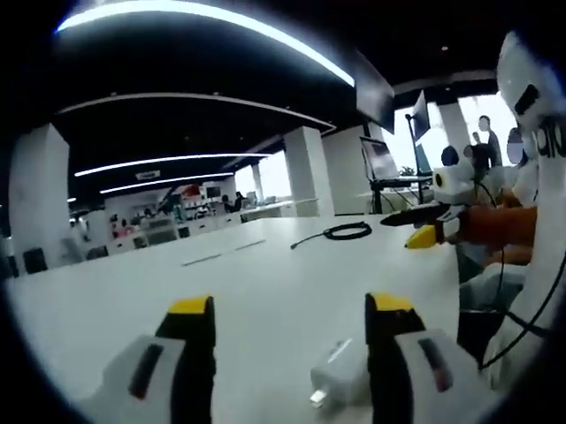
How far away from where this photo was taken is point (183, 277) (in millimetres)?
369

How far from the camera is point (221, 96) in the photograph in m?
2.453

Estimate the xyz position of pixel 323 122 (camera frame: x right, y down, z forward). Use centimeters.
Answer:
(93.8, -228.0, 435.5)

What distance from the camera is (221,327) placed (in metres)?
0.188

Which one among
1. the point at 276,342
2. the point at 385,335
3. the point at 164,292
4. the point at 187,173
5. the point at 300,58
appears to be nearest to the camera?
the point at 385,335

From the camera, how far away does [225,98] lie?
2.545 m

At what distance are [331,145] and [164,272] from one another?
5516mm

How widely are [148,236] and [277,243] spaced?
6.345 feet

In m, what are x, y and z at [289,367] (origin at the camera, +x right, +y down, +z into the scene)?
(0.002, 0.138, 0.119)

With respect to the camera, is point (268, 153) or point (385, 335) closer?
point (385, 335)

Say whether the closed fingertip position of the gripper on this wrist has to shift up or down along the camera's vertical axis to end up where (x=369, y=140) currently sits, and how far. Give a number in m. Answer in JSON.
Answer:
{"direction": "up", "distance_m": 0.430}

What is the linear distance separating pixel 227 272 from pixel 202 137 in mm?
4459

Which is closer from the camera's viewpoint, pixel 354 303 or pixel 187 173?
pixel 354 303

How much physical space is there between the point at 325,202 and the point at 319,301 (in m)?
4.585

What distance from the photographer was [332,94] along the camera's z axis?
10.580ft

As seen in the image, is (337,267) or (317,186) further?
(317,186)

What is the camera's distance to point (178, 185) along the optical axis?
5851 mm

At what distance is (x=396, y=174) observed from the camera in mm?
944

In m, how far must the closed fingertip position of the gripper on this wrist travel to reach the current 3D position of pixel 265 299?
0.157

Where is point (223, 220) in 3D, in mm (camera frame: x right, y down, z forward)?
(-960, 146, 2700)

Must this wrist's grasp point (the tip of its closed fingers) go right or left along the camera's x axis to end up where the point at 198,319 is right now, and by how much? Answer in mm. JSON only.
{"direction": "left", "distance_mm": 41}

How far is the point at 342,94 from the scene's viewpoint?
10.543 ft

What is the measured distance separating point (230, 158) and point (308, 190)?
2873mm

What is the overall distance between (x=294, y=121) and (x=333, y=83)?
5.363 feet

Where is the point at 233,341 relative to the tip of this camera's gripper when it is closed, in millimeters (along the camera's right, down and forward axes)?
(-57, 94, 38)

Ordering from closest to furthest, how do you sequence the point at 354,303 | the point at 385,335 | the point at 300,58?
the point at 385,335
the point at 354,303
the point at 300,58

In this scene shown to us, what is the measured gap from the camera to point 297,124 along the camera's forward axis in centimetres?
445.5
